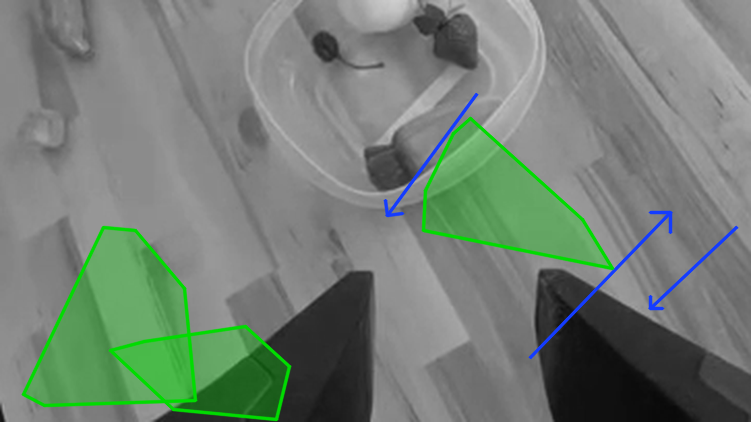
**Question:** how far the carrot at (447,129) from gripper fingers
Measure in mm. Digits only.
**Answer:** 312

